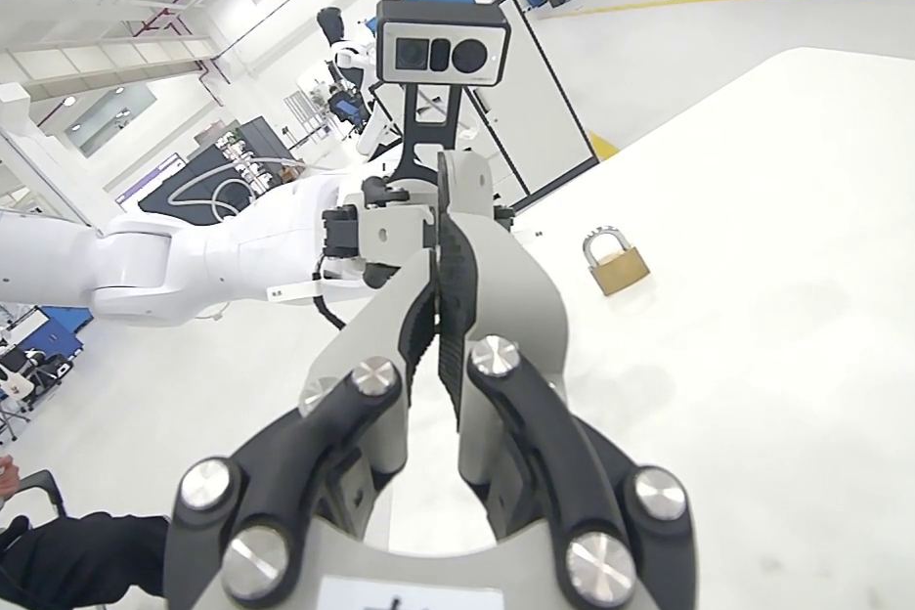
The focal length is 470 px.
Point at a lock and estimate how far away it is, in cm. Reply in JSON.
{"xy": [617, 260], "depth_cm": 41.1}
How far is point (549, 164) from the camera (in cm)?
228.8
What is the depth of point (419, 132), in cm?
28.3
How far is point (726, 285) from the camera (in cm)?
35.3
